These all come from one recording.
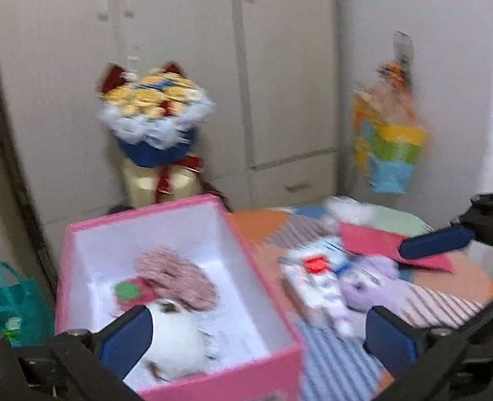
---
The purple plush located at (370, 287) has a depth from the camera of forty-five centimetres.
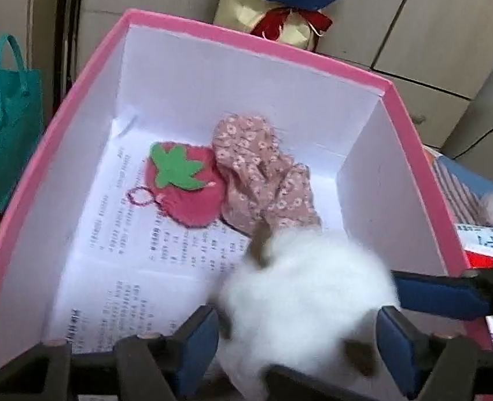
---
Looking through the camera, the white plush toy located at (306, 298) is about fifteen centimetres away.
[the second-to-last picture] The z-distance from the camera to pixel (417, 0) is eighty-four centimetres.
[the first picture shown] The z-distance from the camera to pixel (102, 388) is seven centimetres.
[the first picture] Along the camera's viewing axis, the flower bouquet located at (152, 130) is eighty-two centimetres out.
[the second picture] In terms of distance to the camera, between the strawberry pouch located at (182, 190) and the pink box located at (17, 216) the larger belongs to the strawberry pouch.
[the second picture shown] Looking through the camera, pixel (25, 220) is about sixteen centimetres away.
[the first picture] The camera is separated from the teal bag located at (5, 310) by ninety-three centimetres.
